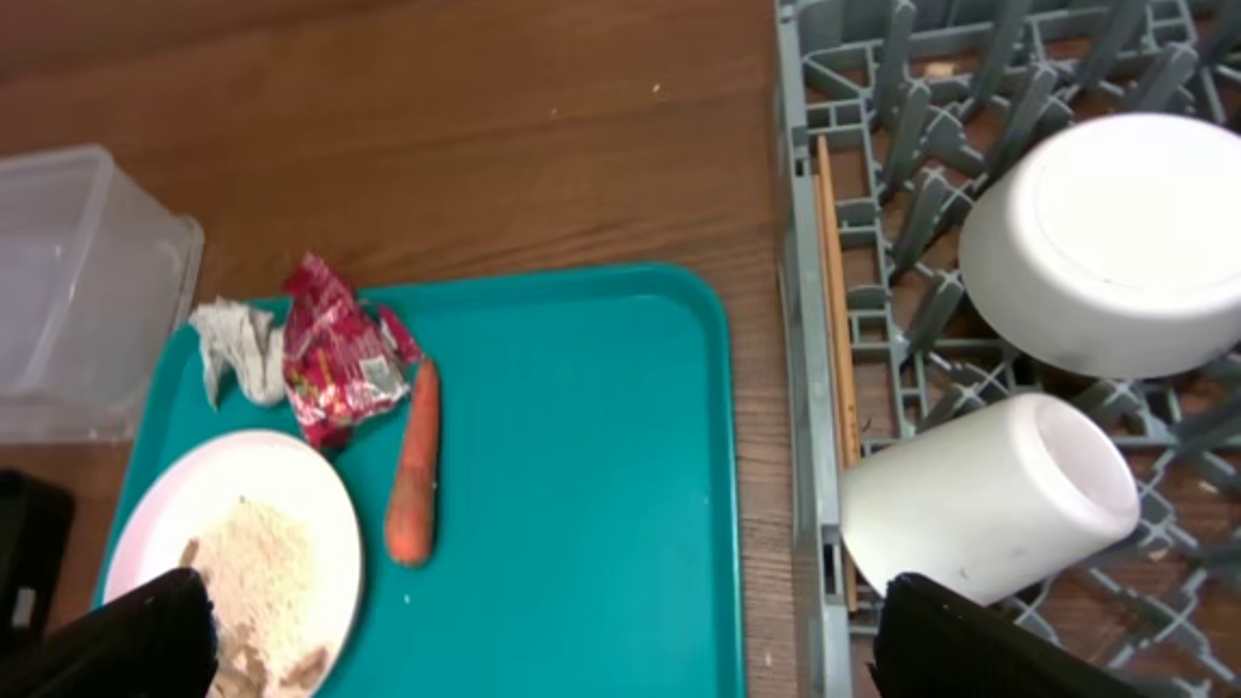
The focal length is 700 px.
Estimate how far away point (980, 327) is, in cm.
36.6
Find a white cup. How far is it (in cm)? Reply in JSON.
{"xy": [997, 498], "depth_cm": 24.6}
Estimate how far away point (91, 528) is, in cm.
50.0
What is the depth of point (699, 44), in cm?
50.0
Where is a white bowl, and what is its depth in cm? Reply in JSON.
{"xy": [1099, 256], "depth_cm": 28.1}
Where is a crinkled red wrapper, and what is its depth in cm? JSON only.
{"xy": [349, 346], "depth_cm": 46.9}
